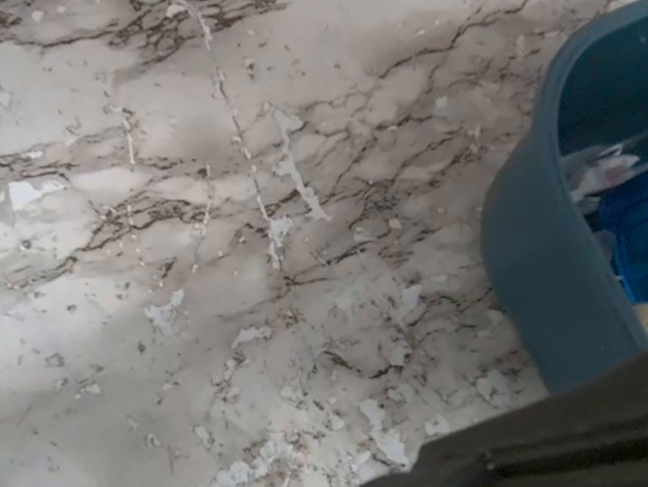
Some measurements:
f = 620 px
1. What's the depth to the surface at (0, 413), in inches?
7.0in
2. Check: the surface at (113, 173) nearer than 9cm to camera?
nope
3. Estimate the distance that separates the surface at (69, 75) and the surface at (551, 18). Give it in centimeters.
20.0cm
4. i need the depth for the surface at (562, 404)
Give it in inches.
3.0in
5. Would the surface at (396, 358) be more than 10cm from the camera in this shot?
yep
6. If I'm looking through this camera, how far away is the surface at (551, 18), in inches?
11.3in
